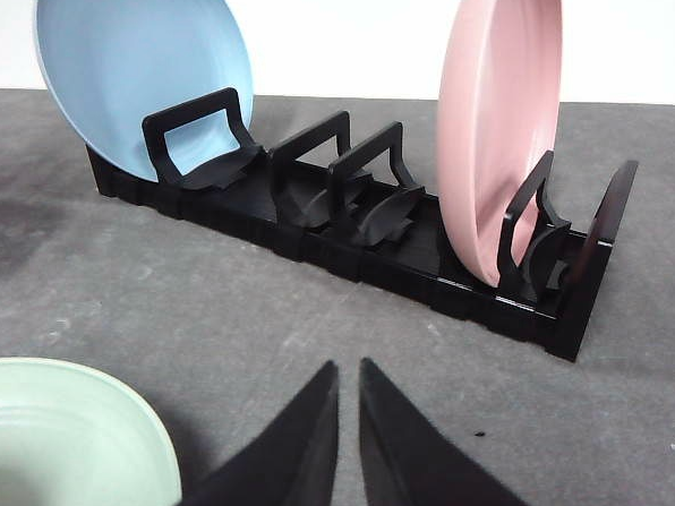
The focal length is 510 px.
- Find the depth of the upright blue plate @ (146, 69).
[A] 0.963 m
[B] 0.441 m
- B
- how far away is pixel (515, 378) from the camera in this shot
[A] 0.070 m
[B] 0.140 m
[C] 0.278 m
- C
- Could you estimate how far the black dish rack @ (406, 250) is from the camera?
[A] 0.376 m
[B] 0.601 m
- A
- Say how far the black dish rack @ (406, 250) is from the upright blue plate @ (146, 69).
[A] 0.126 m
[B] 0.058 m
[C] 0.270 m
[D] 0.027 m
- C
